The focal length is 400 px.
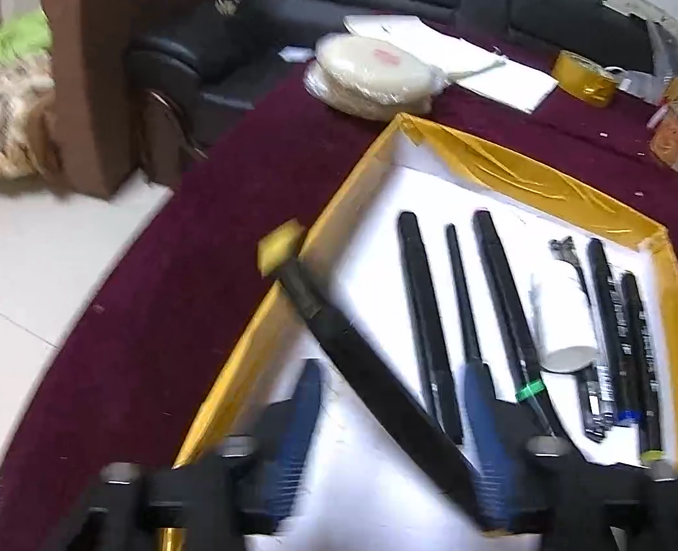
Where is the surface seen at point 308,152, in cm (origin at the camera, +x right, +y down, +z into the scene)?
(-2.4, -9.0, 28.7)

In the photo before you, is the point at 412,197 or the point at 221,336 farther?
the point at 412,197

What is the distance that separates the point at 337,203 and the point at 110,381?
5.56 inches

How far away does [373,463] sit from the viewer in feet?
0.52

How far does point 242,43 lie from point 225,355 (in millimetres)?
1250

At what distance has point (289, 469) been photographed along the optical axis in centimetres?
7.7

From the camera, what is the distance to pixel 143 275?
0.20 meters

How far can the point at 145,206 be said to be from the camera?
1259mm

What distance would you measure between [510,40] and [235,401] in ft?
5.01

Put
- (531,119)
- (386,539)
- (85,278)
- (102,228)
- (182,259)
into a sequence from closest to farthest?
(386,539)
(182,259)
(531,119)
(85,278)
(102,228)

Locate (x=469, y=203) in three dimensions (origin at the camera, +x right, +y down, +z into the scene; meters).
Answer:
(0.092, -0.052, 0.273)

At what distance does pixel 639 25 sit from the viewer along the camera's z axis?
103.6cm

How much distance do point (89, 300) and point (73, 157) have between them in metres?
1.28

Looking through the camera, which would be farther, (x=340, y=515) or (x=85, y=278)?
(x=85, y=278)

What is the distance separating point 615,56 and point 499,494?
172.0cm

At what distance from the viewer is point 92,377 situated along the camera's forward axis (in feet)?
0.53

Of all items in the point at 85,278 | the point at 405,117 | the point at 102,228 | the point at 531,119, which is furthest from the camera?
the point at 102,228

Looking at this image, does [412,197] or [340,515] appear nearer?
[340,515]

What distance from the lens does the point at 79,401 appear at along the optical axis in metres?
0.15

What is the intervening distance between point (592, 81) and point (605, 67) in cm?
104.3

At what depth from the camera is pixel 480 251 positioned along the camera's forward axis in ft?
0.79

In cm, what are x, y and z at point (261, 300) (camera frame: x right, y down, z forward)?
(-3.9, 1.3, 20.0)

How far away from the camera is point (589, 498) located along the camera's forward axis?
5.2cm
